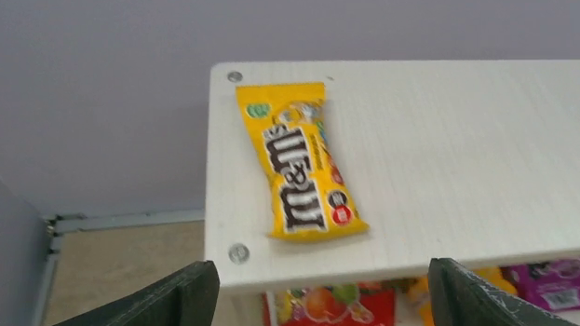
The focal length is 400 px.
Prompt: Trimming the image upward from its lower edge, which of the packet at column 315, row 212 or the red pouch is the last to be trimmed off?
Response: The packet.

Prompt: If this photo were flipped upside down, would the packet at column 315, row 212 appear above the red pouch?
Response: No.

